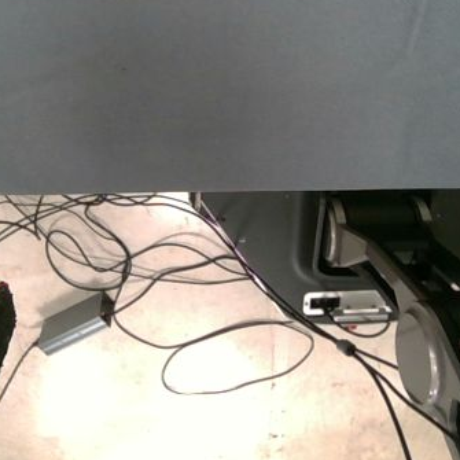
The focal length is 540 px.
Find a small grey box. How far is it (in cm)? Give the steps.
Location: (87, 317)
Edge pixels: (39, 341), (112, 305)
Span in the image = sqrt((112 - 39)^2 + (341 - 305)^2) = 81 px
Real span: about 21.4 cm
Depth = focal length * real span / span in the image = 540 * 21.4 / 81 = 142.7 cm
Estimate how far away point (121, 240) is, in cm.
131.7
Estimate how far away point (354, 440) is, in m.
1.727
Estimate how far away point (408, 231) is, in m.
0.864
